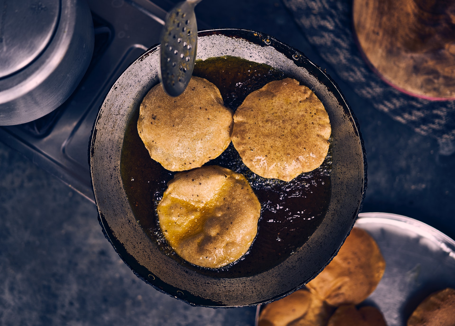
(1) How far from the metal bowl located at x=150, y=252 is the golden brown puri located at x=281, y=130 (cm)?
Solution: About 21.2 cm.
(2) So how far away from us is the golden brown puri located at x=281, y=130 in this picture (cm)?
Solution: About 36.8 cm.
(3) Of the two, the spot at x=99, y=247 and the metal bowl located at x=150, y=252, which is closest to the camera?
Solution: The metal bowl located at x=150, y=252.
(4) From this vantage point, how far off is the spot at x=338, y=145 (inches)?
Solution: About 15.1 in.
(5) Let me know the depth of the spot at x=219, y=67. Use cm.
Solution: About 38.9 cm.
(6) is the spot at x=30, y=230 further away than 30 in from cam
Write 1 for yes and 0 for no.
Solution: 0
